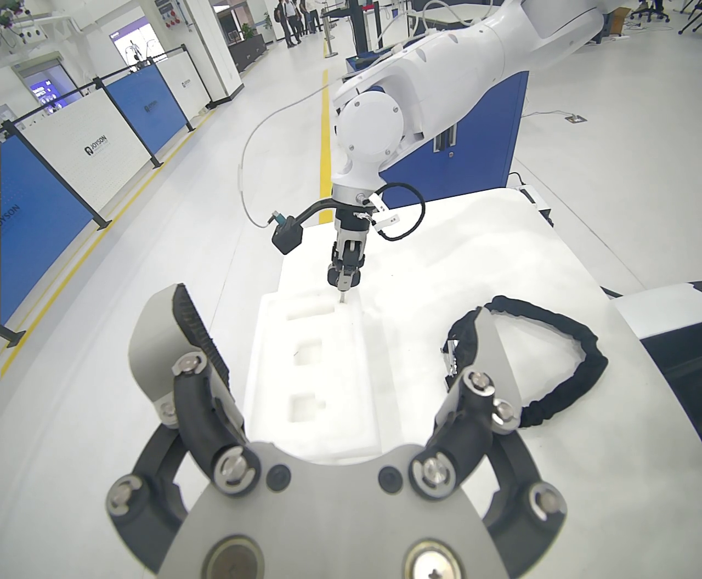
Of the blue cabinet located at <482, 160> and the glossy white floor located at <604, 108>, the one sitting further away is the glossy white floor.
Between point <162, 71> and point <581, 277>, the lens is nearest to point <581, 277>.
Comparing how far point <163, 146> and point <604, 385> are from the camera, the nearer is point <604, 385>.
